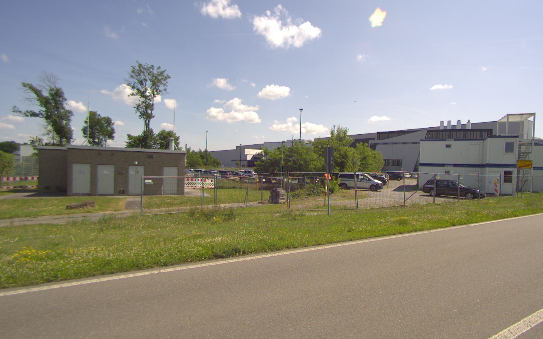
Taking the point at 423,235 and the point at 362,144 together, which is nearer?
the point at 423,235

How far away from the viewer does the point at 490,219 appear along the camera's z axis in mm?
9935

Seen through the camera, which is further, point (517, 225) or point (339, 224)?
point (517, 225)

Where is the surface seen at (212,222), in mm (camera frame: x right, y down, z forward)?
(-1960, 1688, 9810)

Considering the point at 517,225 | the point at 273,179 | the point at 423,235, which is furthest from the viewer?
the point at 273,179

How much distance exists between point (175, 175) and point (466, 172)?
30.2 meters

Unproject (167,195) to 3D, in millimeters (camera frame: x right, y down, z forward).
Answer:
(-7244, 1747, 20754)

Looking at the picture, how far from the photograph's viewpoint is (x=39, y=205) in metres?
16.3

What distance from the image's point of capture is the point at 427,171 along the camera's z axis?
1328 inches

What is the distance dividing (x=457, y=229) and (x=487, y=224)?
1.75 m

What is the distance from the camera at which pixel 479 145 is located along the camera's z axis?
3045cm

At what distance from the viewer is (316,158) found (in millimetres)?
33288

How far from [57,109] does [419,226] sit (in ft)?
237

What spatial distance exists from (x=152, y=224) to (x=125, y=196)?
487 inches

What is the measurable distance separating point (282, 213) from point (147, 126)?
6458 cm

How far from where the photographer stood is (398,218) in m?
9.00

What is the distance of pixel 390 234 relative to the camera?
23.9 feet

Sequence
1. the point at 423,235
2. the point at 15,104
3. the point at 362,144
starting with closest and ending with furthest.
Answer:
the point at 423,235, the point at 362,144, the point at 15,104

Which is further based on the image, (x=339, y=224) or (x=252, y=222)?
(x=252, y=222)

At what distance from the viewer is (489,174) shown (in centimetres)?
2898

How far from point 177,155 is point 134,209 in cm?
913

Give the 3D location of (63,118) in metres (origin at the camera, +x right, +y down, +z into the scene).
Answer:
(-42.16, -9.99, 61.21)

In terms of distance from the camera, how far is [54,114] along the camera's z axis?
198 ft
